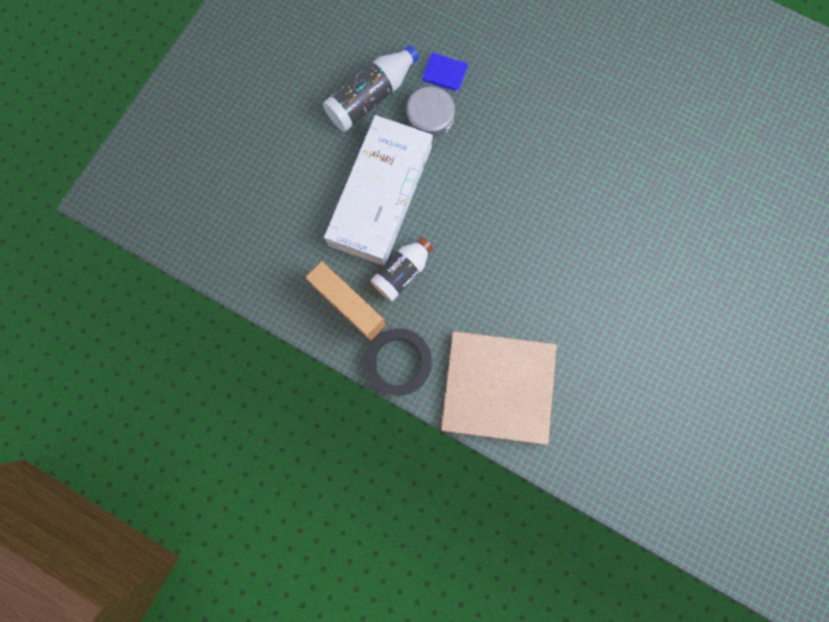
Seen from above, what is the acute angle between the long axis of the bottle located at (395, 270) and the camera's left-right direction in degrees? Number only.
47
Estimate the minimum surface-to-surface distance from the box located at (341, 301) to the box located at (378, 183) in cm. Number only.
4.4
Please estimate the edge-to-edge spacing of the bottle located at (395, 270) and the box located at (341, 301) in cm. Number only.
3.5
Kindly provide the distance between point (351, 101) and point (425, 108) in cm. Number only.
12.8
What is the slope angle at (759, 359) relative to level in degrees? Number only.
0
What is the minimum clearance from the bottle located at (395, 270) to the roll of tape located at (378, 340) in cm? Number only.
4.6
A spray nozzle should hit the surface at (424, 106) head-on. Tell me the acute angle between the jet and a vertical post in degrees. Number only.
0
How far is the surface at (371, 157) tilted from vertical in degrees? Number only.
90
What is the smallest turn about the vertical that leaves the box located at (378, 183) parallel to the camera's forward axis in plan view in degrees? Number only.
21
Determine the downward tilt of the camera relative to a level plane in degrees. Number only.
80
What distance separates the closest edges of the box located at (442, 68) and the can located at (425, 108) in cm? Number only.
2.1
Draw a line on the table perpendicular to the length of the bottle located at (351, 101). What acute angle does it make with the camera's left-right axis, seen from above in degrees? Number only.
48
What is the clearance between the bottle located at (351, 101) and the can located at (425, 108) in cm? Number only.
3.0
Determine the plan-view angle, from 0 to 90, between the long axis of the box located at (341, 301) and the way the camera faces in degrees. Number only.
46
